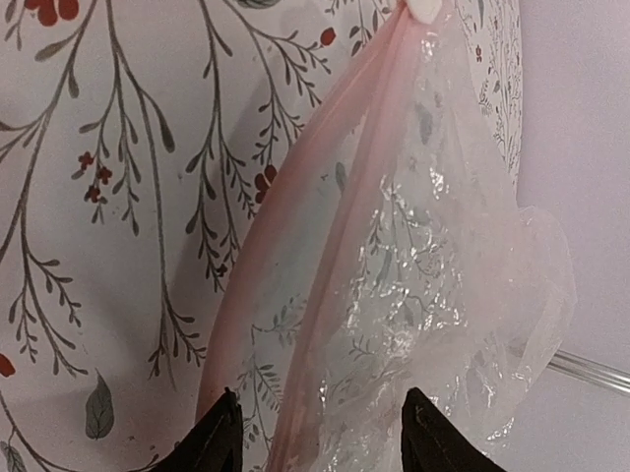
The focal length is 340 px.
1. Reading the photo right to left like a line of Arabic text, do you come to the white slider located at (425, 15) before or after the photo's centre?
Before
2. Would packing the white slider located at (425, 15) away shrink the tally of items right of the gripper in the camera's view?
Yes
